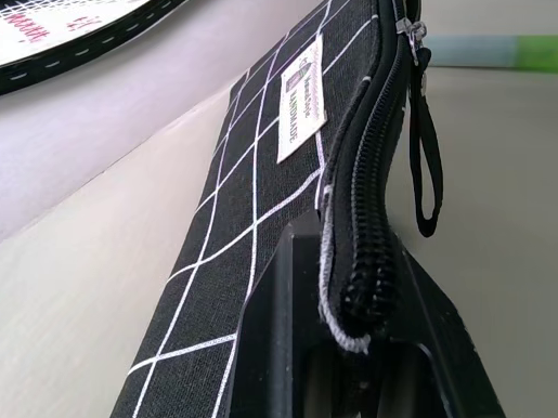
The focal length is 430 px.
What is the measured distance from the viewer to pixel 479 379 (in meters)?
0.06

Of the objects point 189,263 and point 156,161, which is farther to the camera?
point 156,161

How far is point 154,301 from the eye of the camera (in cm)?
15.9

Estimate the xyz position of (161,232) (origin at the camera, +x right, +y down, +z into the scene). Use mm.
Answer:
(-49, 10, 183)

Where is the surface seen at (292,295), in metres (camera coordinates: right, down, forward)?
(0.002, 0.013, 0.067)

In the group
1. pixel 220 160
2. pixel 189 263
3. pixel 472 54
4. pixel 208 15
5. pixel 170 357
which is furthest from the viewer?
pixel 208 15

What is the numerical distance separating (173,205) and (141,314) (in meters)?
0.06

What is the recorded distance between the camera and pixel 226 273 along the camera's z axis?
128 millimetres

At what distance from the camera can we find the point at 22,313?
0.16 meters

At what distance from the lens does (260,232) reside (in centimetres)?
12.6

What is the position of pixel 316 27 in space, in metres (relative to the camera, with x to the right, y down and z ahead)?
(0.015, -0.072, 0.167)

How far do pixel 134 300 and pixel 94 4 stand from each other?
30.5 centimetres

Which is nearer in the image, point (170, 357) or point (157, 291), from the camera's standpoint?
point (170, 357)

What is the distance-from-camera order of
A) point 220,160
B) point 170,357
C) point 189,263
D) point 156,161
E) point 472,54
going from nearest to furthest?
1. point 170,357
2. point 189,263
3. point 220,160
4. point 156,161
5. point 472,54

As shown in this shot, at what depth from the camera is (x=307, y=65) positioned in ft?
0.51

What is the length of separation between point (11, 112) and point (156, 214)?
15.8 centimetres

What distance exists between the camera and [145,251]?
0.578 ft

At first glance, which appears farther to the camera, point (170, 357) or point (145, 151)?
point (145, 151)

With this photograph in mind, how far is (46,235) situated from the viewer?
0.19 meters

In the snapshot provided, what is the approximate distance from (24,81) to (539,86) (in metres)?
0.33

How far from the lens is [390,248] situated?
0.07 m

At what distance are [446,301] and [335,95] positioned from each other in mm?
76

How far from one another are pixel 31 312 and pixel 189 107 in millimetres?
144
